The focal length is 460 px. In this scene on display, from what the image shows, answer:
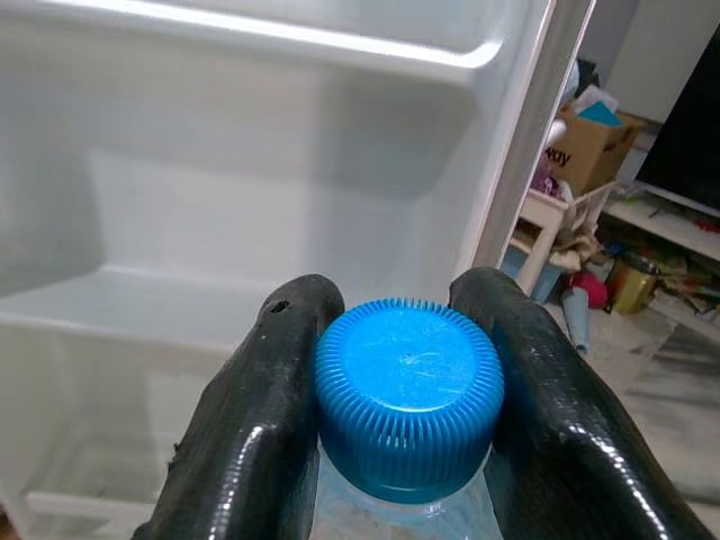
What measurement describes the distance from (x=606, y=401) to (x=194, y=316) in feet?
1.03

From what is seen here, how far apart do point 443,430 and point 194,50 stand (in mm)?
262

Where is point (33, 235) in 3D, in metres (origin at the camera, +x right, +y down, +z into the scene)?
(-0.246, -0.021, 0.342)

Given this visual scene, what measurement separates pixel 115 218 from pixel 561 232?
4.360 feet

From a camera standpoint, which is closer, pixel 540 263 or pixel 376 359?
pixel 376 359

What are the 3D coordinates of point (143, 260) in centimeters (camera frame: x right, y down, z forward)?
(-17.0, -0.3, 35.6)

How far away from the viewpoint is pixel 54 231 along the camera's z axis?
34.4cm

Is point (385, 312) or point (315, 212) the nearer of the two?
point (385, 312)

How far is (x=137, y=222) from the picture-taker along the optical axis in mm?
342

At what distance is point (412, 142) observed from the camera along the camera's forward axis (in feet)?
0.95

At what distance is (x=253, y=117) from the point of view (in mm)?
292

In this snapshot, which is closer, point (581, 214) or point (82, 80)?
point (82, 80)

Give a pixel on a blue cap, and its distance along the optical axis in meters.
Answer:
[407,389], 0.066 meters

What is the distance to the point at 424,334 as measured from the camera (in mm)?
75

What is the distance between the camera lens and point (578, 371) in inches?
2.53

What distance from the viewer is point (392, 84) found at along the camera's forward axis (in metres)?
0.27

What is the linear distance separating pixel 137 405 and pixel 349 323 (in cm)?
47.7

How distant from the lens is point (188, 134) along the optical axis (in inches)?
11.92
